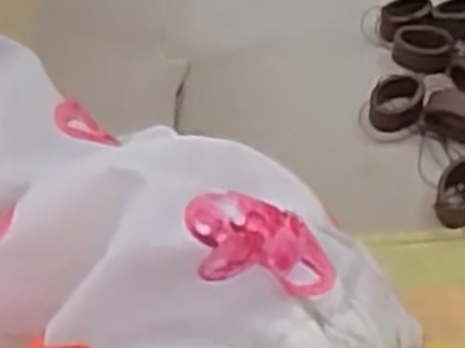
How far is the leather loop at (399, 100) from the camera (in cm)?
31.8
